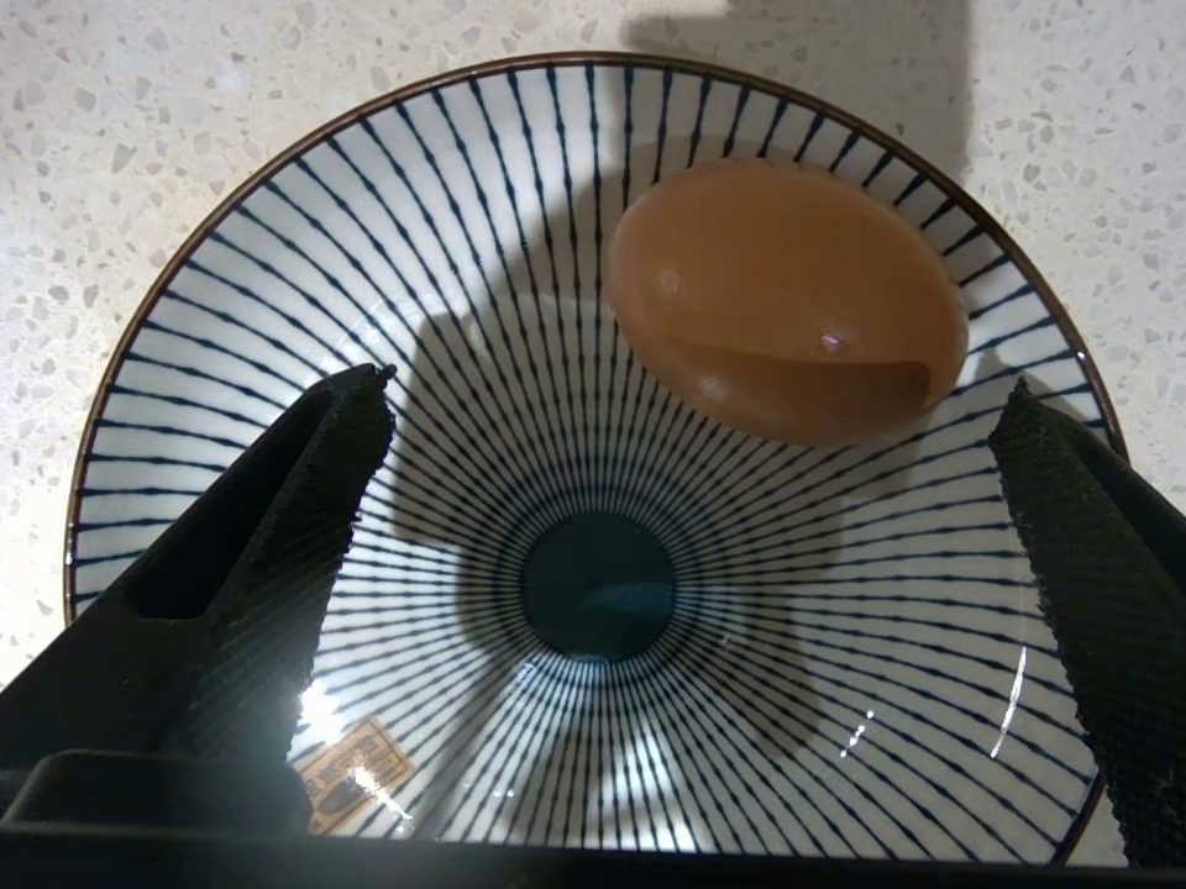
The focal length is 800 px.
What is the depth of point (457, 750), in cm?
16.0
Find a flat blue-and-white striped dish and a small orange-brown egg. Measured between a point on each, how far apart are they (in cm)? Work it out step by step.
Flat blue-and-white striped dish: pixel (194, 372), depth ≈ 13.9 cm
Small orange-brown egg: pixel (787, 298), depth ≈ 12.0 cm
Gap across the image ≈ 10.0 cm
Depth gap = 13.9 - 12.0 = 1.9 cm
Straight-line distance = √(gap across the image² + depth gap²) = √(10.0² + 1.9²) = 10.2 cm
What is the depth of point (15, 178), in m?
0.162
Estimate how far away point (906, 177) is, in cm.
12.8
